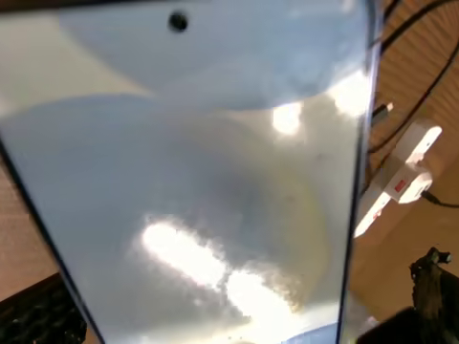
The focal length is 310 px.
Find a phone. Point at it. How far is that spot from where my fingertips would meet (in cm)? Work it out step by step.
Where the fingertips would meet: pixel (240, 282), depth ~ 9.5 cm
Phone: pixel (173, 110), depth ~ 5.7 cm
Forward = object depth - fingertip depth = 5.7 - 9.5 = -3.8 cm
Right of the fingertips ~ -1.2 cm
Down from the fingertips ~ -4.5 cm
Distance = sqrt(forward**2 + right**2 + down**2) = sqrt((-3.8)**2 + (-1.2)**2 + (-4.5)**2) = 6.0 cm
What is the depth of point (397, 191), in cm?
41.7
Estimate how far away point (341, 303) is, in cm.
9.4
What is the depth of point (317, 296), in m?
0.089
